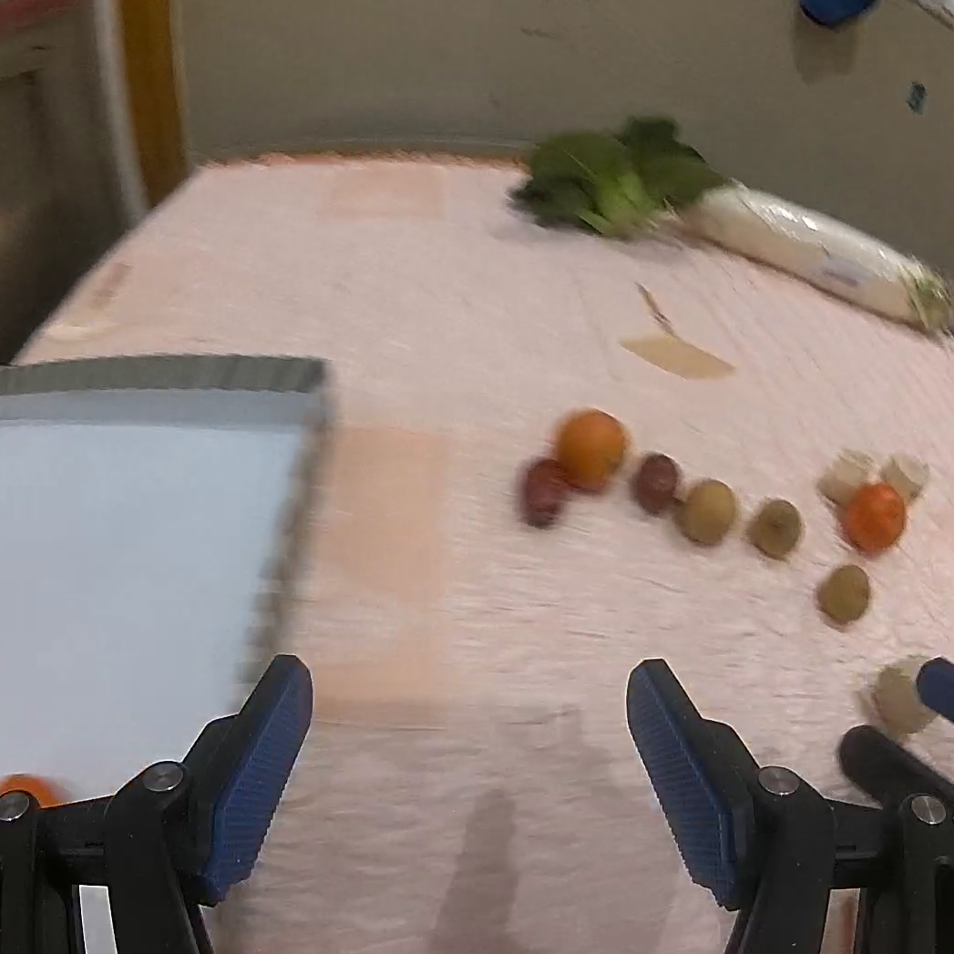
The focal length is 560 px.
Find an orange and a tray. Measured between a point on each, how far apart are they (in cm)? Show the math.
Orange: pixel (589, 437), depth ≈ 22.2 cm
Tray: pixel (76, 548), depth ≈ 19.5 cm
Difference in the image plane ≈ 21.8 cm
Depth difference = 22.2 - 19.5 = 2.7 cm
Straight-line distance = √(difference in the image plane² + depth difference²) = √(21.8² + 2.7²) = 22.0 cm
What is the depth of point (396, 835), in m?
0.15
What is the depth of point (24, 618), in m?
0.17
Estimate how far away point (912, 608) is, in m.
0.21
